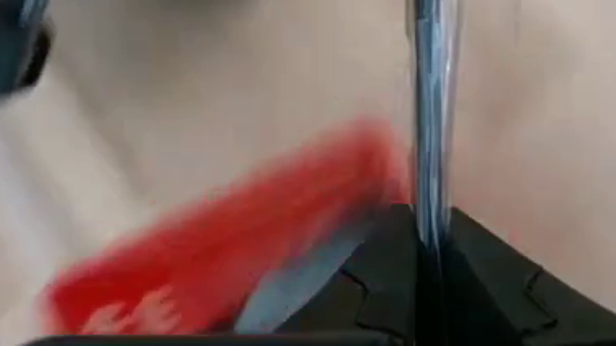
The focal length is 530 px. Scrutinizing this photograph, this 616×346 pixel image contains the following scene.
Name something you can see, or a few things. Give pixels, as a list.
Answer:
- thin flat silvery packet (428,20)

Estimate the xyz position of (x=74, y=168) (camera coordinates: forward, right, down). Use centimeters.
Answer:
(28.6, -11.7, -0.3)

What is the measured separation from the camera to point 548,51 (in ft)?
0.651

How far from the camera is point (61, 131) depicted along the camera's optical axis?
0.954ft

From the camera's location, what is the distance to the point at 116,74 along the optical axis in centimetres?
27.8

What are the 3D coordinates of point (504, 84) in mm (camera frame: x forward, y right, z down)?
(205, 77, -35)

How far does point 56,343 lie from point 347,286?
40mm

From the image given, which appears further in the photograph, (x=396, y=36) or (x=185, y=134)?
(x=185, y=134)

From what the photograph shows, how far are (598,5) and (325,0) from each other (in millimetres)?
112

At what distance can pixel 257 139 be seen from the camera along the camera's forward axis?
0.810 feet

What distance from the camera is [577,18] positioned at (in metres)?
0.194

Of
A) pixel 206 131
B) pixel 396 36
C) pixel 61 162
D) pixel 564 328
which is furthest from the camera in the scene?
pixel 61 162

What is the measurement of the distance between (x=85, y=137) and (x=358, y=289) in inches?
9.66

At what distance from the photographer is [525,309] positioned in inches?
2.53

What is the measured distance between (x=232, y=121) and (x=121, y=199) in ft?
0.231

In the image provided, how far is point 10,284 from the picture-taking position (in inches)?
11.81

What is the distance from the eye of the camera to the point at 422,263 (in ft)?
0.308

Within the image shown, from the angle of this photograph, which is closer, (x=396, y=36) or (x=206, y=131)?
(x=396, y=36)
